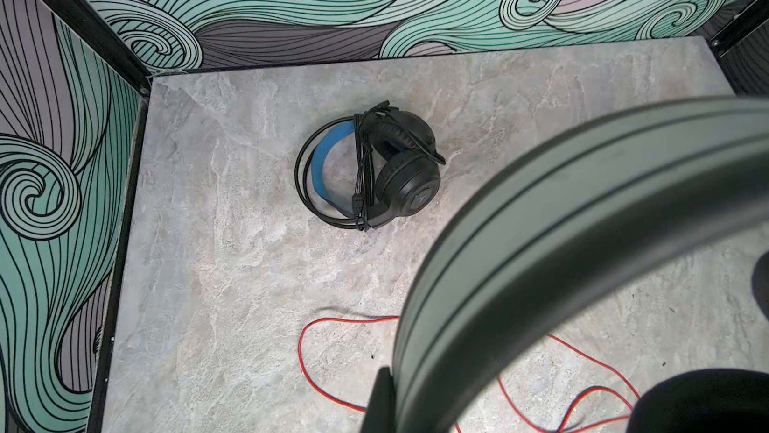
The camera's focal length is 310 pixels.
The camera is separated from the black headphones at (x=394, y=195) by 43 centimetres.
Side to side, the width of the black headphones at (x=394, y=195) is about 23 centimetres.
